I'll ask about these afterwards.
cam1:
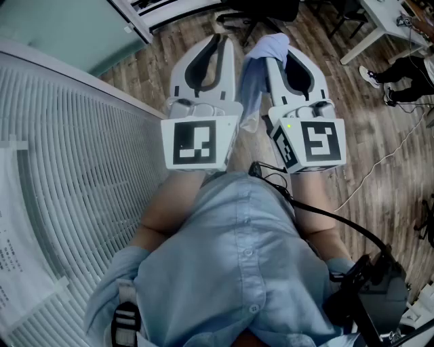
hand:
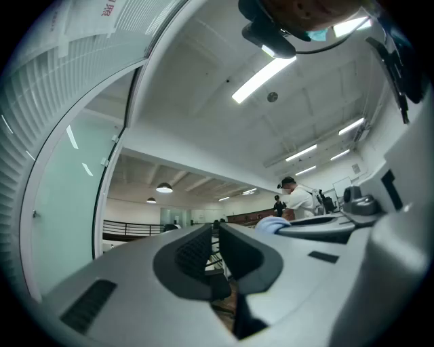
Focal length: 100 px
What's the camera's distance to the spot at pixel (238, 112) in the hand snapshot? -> Looks like 2.57 metres.
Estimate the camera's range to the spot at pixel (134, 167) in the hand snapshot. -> The depth is 4.11 metres.
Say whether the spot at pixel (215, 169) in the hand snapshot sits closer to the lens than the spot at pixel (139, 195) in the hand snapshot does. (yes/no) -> yes
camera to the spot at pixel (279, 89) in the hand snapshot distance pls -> I'd estimate 1.91 metres.
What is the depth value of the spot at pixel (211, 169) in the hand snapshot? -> The camera is 2.24 metres from the spot at pixel (211, 169) in the hand snapshot.
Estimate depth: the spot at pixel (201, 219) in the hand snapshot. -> Depth: 7.22 metres.
